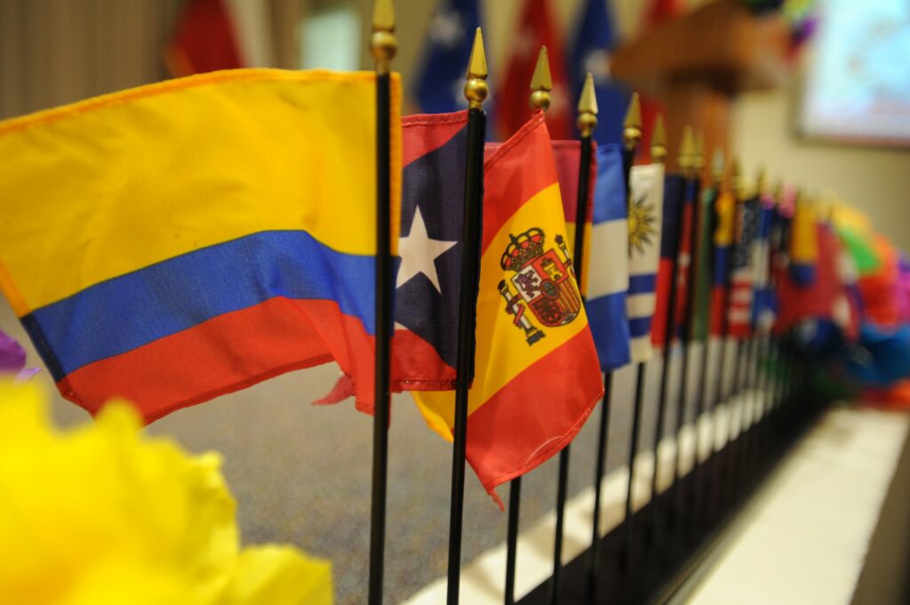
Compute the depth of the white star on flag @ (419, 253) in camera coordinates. Approx. 32.5 centimeters
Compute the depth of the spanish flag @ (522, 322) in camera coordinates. Approx. 33.4 centimeters
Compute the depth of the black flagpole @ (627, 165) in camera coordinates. Approx. 39.1 centimeters
